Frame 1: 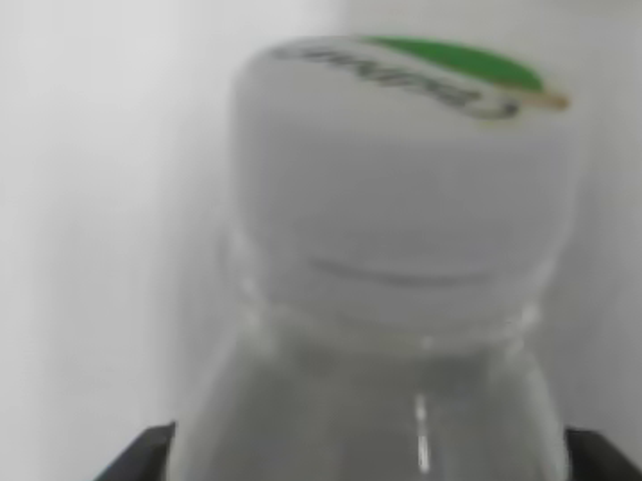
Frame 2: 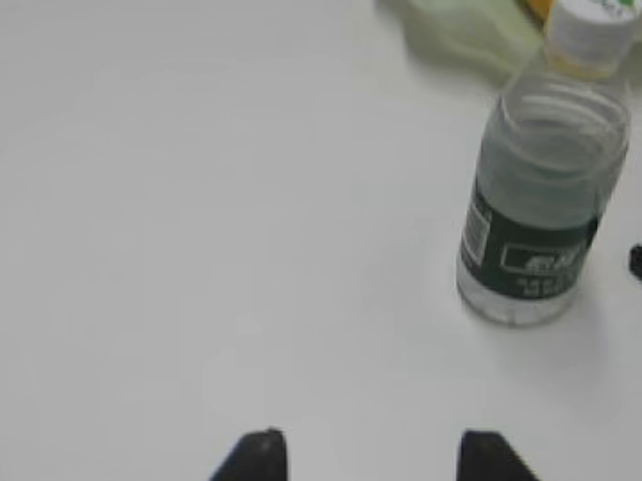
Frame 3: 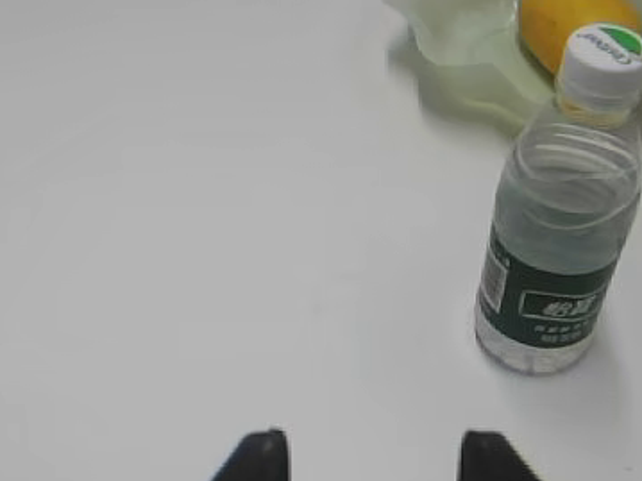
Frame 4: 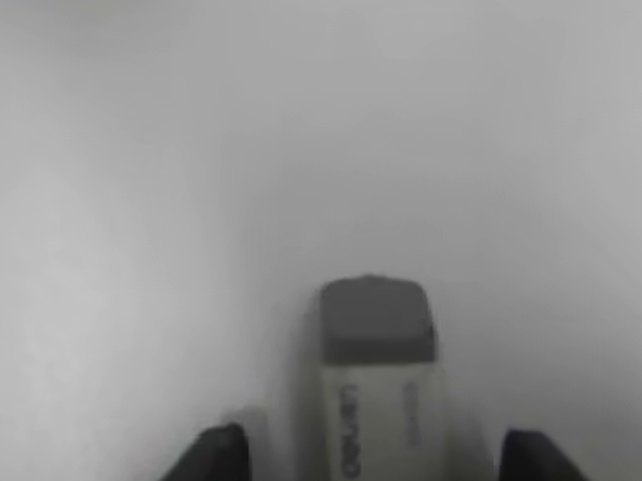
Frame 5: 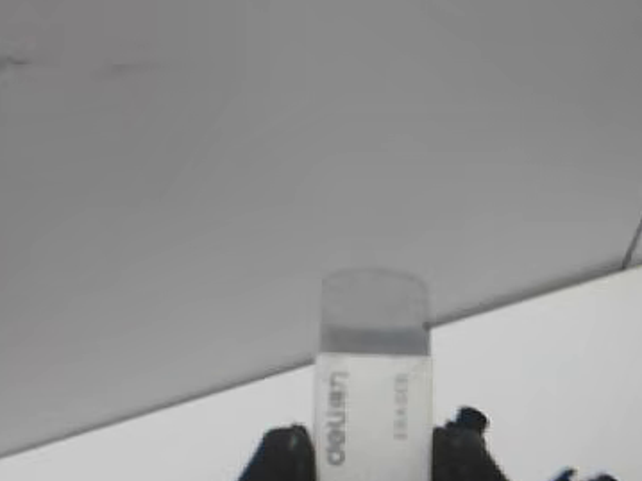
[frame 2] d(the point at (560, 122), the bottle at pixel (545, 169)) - 2cm
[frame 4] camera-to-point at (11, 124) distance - 12cm
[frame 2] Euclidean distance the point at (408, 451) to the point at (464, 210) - 14cm
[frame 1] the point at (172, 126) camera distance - 15cm
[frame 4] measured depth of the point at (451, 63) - 13cm
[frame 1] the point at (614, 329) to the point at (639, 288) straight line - 1cm
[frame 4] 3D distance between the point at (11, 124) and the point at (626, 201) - 9cm
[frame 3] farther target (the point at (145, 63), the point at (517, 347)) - the point at (145, 63)
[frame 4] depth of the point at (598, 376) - 12cm
